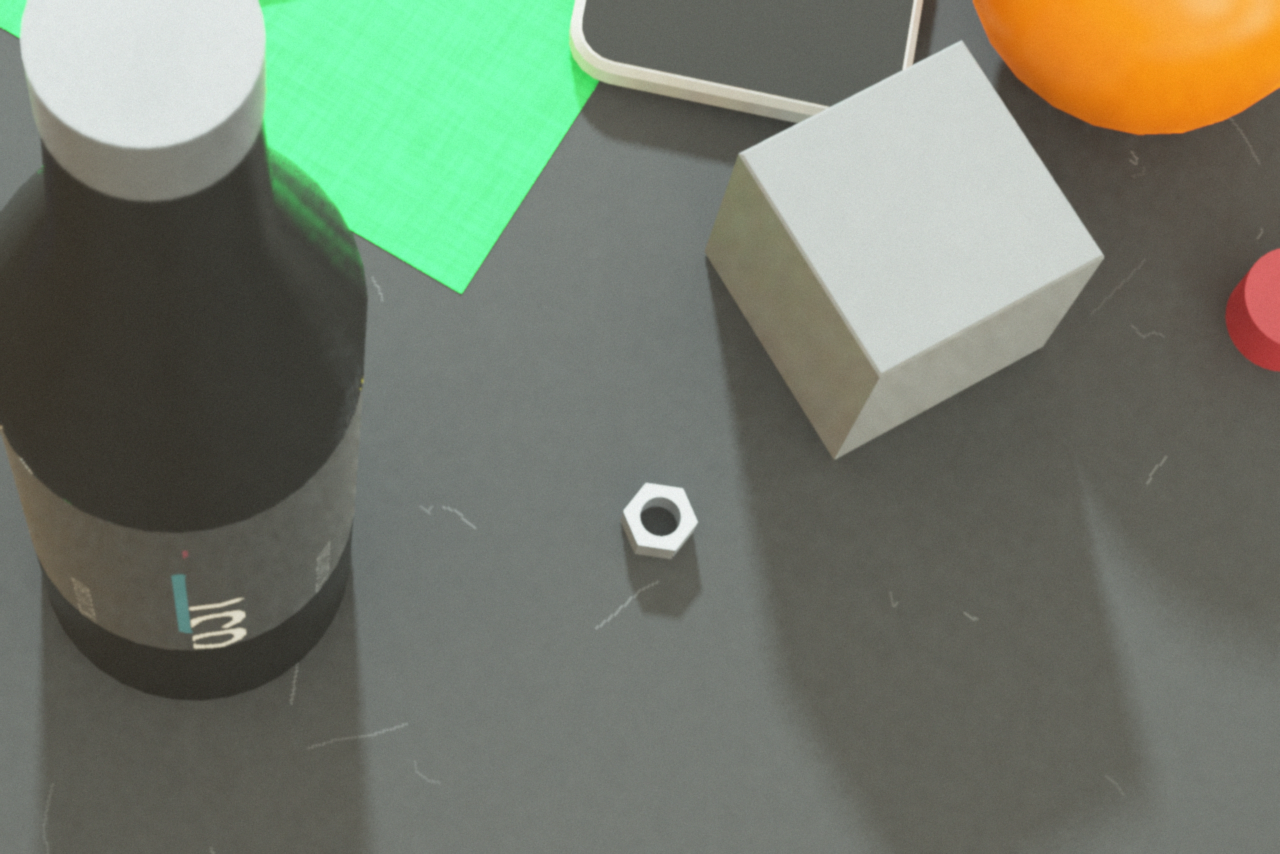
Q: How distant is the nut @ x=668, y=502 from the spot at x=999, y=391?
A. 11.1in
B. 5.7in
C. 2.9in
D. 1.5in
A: C
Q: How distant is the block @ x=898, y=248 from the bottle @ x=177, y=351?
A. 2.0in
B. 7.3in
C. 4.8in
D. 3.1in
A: B
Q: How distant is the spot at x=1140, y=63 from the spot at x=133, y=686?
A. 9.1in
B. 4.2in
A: A
